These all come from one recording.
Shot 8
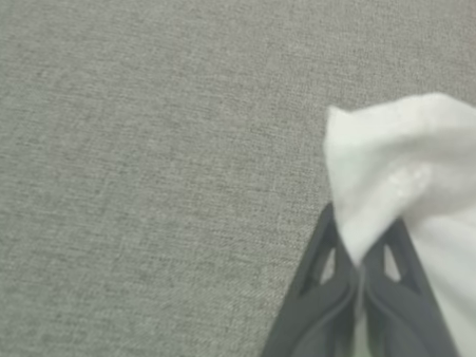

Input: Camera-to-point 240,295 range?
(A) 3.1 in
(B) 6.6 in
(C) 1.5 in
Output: B
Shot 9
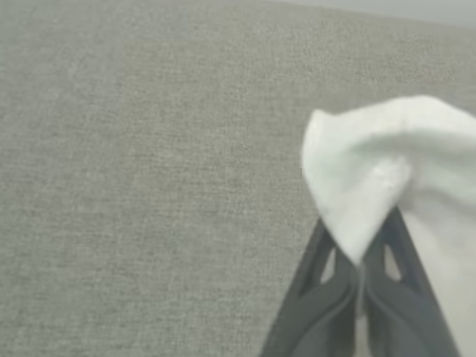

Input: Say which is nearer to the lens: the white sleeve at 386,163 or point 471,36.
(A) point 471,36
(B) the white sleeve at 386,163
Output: B
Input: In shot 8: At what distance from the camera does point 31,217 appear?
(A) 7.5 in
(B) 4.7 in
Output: A
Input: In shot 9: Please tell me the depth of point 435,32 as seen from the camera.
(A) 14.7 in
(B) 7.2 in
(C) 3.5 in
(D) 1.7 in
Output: A
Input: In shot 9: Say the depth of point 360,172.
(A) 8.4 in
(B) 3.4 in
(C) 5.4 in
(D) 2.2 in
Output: B
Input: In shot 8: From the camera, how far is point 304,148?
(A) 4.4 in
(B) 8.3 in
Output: B
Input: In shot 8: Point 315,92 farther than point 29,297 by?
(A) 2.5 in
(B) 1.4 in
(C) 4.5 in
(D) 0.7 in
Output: A
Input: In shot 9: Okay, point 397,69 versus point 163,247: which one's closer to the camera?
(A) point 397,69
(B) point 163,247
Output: B
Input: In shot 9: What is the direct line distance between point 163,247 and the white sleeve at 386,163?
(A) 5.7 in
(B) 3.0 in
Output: A
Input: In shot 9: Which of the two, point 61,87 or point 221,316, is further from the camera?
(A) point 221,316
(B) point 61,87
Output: B
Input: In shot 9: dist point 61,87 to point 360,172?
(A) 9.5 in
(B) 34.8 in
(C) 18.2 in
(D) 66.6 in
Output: A
